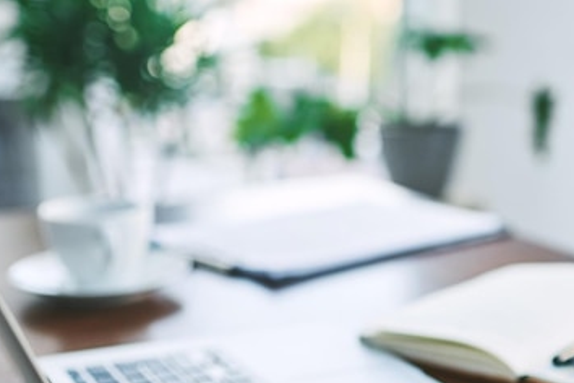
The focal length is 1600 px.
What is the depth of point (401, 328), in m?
1.127
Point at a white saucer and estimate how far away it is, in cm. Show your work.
Pixel: (70, 291)
Edge pixels: (8, 279), (188, 270)
Size in pixels = √((188 − 8)² + (279 − 270)²) = 180 px
Actual size ≈ 14.5 cm
Depth = focal length × actual size ÷ size in pixels = 1600 × 14.5 ÷ 180 = 128.9 cm
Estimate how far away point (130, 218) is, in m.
1.283
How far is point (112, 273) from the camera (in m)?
1.273
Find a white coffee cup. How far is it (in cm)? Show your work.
Pixel: (98, 239)
Edge pixels: (38, 215), (145, 257)
Size in pixels = √((145 − 38)² + (257 − 215)²) = 115 px
Actual size ≈ 9.1 cm
Depth = focal length × actual size ÷ size in pixels = 1600 × 9.1 ÷ 115 = 126.6 cm
